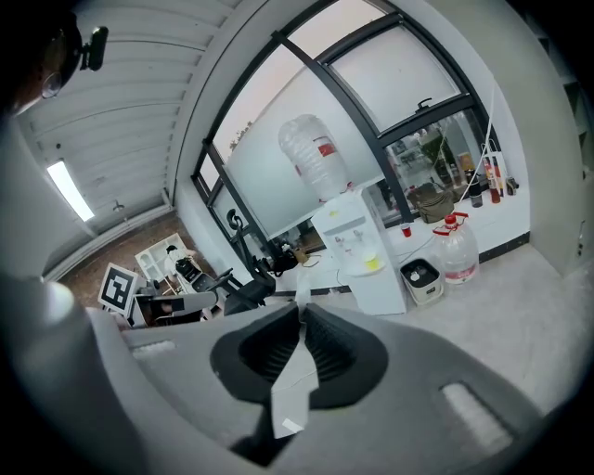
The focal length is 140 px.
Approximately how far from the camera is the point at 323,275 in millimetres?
1334

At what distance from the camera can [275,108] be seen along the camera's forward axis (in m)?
1.117

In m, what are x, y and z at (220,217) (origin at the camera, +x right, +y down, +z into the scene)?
(-1.481, -0.337, 2.451)

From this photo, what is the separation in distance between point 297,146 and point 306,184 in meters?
0.212

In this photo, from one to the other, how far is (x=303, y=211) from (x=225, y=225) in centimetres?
172.0

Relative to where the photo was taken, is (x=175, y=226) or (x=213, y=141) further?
(x=175, y=226)

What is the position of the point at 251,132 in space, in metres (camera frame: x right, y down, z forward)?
(-0.549, -1.192, 1.364)

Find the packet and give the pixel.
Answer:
(295, 379)

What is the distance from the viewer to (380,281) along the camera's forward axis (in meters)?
0.723

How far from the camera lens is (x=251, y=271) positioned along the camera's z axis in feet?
3.871

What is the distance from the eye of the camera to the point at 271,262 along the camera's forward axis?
2.044 m

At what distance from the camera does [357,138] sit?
0.939 meters

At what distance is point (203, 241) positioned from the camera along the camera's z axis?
2.597 metres

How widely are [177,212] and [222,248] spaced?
71.29 inches

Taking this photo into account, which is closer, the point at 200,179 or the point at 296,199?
the point at 296,199

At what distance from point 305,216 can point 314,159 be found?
913 millimetres

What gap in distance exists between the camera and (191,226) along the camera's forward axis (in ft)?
8.731

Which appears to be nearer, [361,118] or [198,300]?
[198,300]
